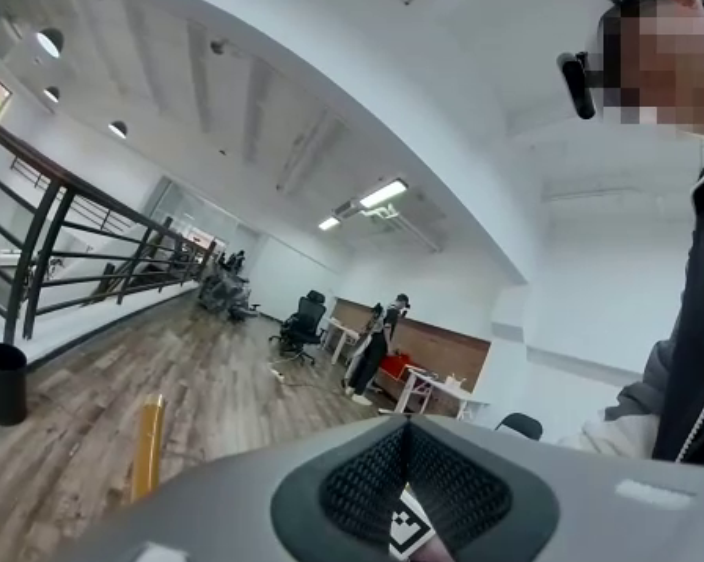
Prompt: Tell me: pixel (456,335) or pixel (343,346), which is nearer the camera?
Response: Pixel (456,335)

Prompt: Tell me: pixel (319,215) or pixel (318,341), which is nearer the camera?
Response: Pixel (318,341)

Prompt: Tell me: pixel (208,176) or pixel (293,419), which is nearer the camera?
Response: Pixel (293,419)

